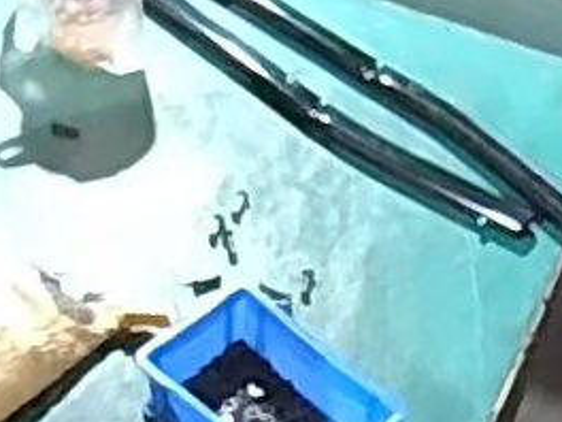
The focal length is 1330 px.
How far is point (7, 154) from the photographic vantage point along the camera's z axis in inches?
39.71

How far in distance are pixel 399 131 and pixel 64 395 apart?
347 millimetres

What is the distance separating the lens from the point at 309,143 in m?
1.038

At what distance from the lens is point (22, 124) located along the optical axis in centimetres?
103.5

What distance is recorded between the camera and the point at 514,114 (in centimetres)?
105.7

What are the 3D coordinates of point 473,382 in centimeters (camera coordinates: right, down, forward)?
(12.8, 11.4, 88.2)

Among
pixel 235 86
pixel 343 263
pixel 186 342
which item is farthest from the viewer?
pixel 235 86

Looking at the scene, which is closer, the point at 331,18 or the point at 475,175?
the point at 475,175

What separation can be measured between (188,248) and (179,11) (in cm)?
25.9

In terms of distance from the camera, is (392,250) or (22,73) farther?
(22,73)

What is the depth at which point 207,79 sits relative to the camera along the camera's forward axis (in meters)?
1.078

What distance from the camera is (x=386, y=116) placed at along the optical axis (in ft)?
3.453

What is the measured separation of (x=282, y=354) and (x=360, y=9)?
0.391 meters

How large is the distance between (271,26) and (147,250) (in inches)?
10.34

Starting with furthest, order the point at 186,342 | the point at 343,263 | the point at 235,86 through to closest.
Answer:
the point at 235,86
the point at 343,263
the point at 186,342

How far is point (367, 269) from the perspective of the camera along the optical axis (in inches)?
37.17

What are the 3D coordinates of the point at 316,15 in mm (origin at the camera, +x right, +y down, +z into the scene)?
(29, -164, 1128)

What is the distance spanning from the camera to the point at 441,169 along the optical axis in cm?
101.4

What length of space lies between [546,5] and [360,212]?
29.2 centimetres

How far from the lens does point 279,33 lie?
43.81 inches

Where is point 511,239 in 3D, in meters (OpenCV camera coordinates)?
(0.167, 0.021, 0.967)

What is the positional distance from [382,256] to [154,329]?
18.1cm

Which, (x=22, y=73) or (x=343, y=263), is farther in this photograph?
(x=22, y=73)
